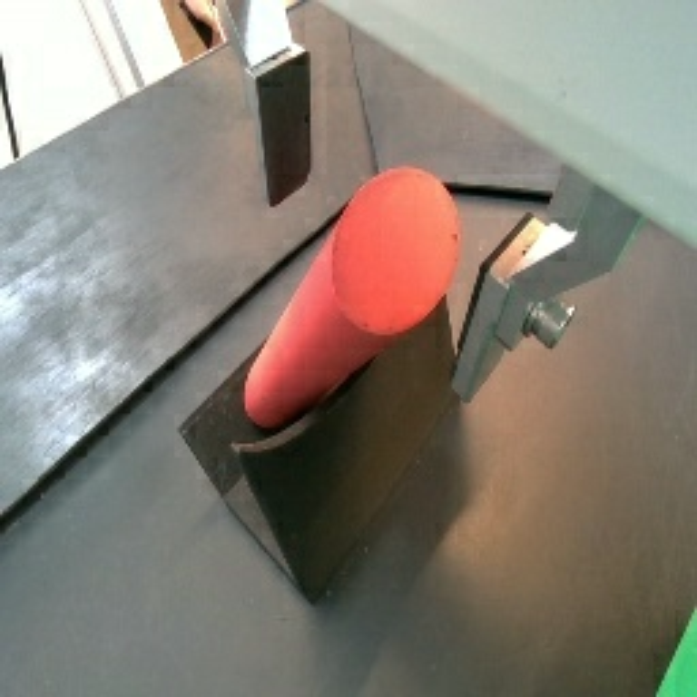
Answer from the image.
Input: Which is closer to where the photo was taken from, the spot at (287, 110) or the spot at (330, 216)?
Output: The spot at (287, 110).
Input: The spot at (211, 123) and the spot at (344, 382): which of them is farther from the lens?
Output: The spot at (211, 123).
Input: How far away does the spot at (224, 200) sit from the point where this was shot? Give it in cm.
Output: About 41.5 cm.
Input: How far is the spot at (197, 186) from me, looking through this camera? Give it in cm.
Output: About 41.2 cm.
